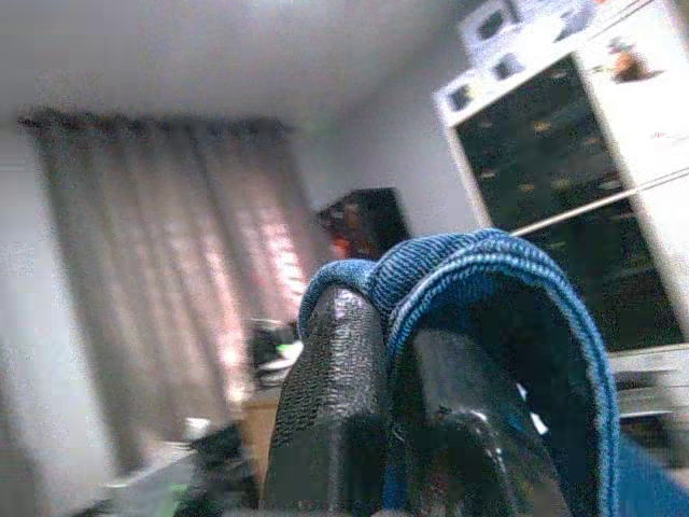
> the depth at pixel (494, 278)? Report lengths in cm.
7.0
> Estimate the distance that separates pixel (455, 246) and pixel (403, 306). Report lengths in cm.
1.3
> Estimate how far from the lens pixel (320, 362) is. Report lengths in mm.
63
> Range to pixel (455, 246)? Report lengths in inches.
2.8
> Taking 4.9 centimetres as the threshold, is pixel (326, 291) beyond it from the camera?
yes
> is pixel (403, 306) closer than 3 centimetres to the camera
no
